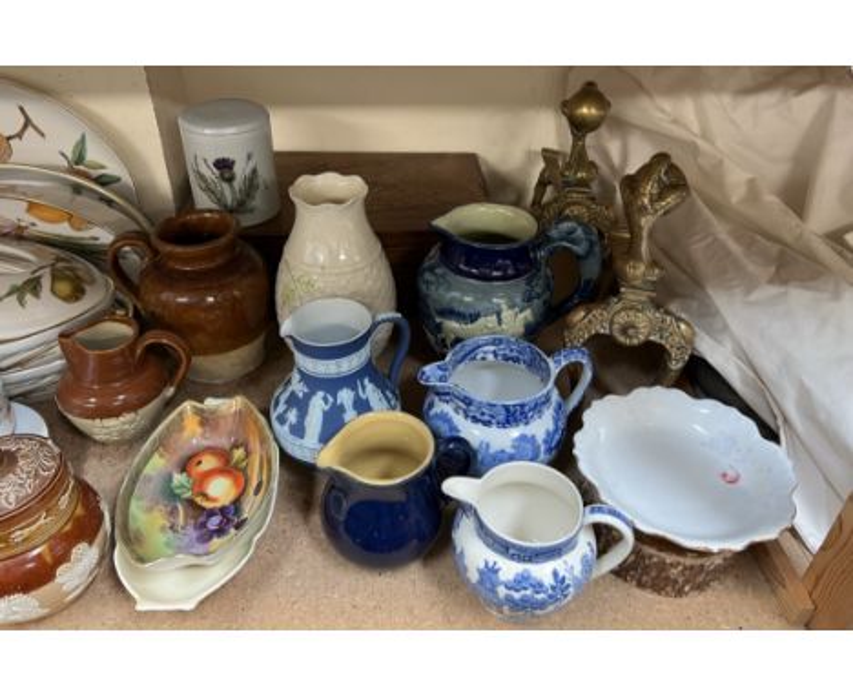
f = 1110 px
Quick check: how far is the brown glazed jug at 201,290 from the blue and white transferware jug at 529,538?
Answer:
Measured point to point, the brown glazed jug at 201,290 and the blue and white transferware jug at 529,538 are 40.7 cm apart.
Quick check: how far is the oval dish with fruit painting at 197,485 from the plate with floral pattern at 686,469?
Answer:
Measured point to point, the oval dish with fruit painting at 197,485 and the plate with floral pattern at 686,469 are 46.8 cm apart.
Quick check: how far is the cream ribbed vase at 334,250 from the spot at 70,226?
Answer:
Measured point to point, the cream ribbed vase at 334,250 and the spot at 70,226 are 30.0 cm apart.
Quick check: how far is the spot at 518,276 from the spot at 553,525?
Answer:
Measured point to point, the spot at 518,276 and the spot at 553,525 are 26.7 cm apart.
Given 300 cm, is the plate with floral pattern at 686,469 nearer the camera than that?
Answer:
yep
Distance of the oval dish with fruit painting at 197,485 from the lens?
Answer:
Looking through the camera, the oval dish with fruit painting at 197,485 is about 107.1 cm away.
Pick the farther one: the blue and white transferware jug at 529,538 or the spot at 489,122.
Answer:
In this photo, of the blue and white transferware jug at 529,538 and the spot at 489,122, the more distant one is the spot at 489,122.
